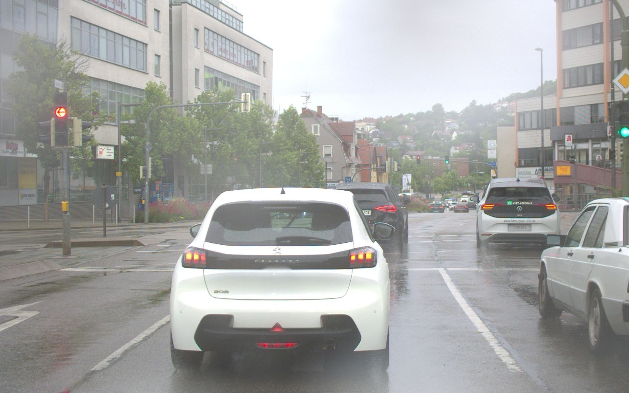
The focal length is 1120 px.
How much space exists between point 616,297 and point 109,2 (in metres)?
69.7

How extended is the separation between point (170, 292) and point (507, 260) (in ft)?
52.2

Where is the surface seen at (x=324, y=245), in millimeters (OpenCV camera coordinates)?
(84, 373, 7983)

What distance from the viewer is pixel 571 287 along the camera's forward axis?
10.9 metres

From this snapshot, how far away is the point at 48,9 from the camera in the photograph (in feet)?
212

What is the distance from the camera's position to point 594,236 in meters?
10.4

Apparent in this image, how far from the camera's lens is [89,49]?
59695mm

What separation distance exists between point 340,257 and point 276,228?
1.64ft

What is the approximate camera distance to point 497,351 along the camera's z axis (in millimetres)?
9942

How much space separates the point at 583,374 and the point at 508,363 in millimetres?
654

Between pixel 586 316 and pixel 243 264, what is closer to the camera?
pixel 243 264

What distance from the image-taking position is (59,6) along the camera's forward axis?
6607 cm

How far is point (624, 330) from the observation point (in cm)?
898

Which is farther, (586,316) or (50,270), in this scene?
(50,270)

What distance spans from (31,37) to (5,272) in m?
42.8

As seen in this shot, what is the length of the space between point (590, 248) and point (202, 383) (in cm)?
424

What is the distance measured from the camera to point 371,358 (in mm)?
8006

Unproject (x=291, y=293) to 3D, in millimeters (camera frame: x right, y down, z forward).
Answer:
(-150, 711, 7976)

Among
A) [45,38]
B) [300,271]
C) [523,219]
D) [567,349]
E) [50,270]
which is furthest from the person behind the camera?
[45,38]

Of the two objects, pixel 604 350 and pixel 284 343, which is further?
pixel 604 350

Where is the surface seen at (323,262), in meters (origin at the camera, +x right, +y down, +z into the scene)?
(0.08, 0.50, 8.00)

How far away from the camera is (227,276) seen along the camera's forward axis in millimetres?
7968

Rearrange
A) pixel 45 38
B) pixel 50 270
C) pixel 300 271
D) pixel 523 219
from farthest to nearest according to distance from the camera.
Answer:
1. pixel 45 38
2. pixel 523 219
3. pixel 50 270
4. pixel 300 271
